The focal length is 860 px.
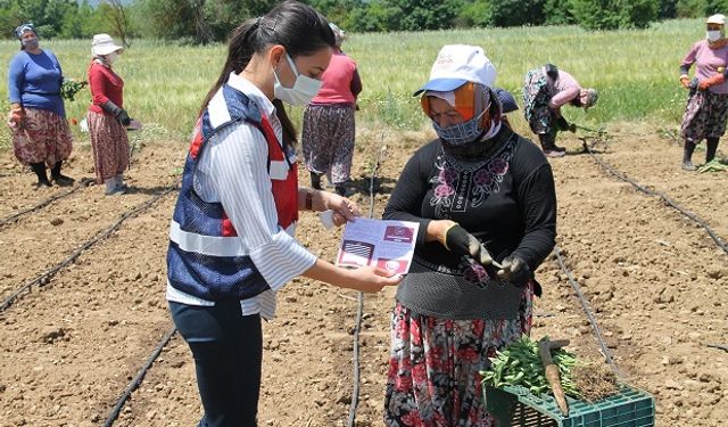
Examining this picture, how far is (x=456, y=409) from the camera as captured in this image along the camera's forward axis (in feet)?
8.87

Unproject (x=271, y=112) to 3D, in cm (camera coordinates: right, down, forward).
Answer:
(-23, -25, 210)

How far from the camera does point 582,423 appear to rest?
7.02 ft

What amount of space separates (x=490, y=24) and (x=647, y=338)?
190 ft

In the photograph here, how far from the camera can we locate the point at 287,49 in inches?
81.7

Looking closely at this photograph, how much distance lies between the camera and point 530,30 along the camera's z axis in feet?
142

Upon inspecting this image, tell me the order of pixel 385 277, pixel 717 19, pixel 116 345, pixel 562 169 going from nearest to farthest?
pixel 385 277
pixel 116 345
pixel 717 19
pixel 562 169

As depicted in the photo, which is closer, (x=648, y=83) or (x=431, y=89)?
(x=431, y=89)

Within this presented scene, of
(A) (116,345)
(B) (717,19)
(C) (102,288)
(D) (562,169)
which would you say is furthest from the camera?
(D) (562,169)

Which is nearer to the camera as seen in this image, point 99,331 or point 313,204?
point 313,204

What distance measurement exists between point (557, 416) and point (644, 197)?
5.88 m

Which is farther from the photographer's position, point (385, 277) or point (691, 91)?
point (691, 91)

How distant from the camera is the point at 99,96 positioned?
7.48 meters

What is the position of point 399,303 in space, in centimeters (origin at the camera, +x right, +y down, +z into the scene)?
(11, 28, 272)

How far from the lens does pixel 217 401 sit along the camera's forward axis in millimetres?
2217

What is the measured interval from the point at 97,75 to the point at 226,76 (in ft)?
18.6

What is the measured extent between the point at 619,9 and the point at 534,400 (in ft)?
154

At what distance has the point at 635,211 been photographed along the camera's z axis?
711 centimetres

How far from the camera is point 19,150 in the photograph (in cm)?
840

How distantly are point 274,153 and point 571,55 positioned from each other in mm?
20987

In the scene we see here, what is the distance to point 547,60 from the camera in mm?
21047

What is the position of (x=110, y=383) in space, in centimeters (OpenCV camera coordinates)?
(-122, 81, 415)

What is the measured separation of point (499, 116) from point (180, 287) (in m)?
1.06
